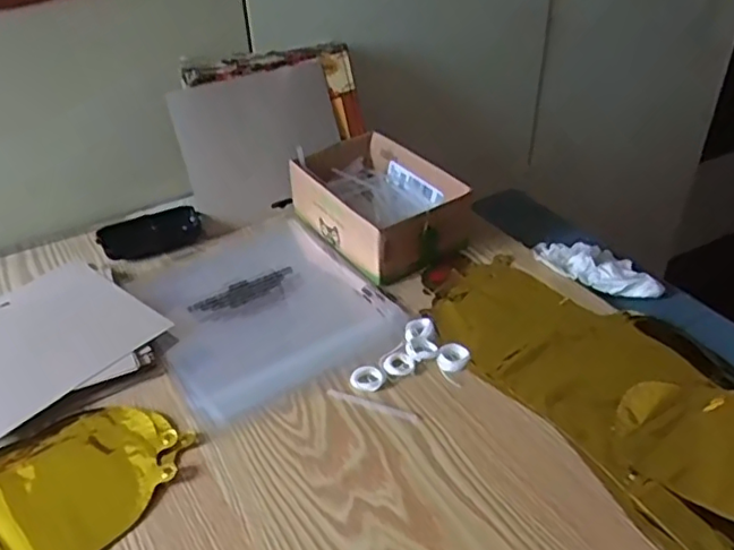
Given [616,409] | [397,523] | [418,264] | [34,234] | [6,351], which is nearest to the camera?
[397,523]

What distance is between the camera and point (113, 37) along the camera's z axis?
72.3 centimetres

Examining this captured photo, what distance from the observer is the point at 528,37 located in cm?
103.3

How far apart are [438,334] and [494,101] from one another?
62.6 centimetres

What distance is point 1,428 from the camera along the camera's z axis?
542mm

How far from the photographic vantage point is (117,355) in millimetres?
605

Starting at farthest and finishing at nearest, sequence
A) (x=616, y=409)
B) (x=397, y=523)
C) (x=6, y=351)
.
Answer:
(x=6, y=351) > (x=616, y=409) > (x=397, y=523)

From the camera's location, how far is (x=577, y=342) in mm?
611

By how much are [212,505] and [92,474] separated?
0.325ft

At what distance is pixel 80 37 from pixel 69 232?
0.737 feet

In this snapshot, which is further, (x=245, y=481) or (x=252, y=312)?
(x=252, y=312)

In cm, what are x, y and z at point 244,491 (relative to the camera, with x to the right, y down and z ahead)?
(-9.2, 16.2, 49.2)

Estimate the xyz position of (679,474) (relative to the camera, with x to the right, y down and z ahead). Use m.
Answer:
(0.228, 0.146, 0.482)

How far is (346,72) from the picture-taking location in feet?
2.74

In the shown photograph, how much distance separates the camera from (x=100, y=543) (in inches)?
18.06

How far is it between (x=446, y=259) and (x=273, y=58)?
0.32m

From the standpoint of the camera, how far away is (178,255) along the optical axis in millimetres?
749

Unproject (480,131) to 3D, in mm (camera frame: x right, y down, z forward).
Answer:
(200, -251, 1154)

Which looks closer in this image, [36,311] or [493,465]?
[493,465]

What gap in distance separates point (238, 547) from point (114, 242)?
16.12 inches

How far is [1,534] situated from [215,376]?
0.20 meters

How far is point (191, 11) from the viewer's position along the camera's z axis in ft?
2.47
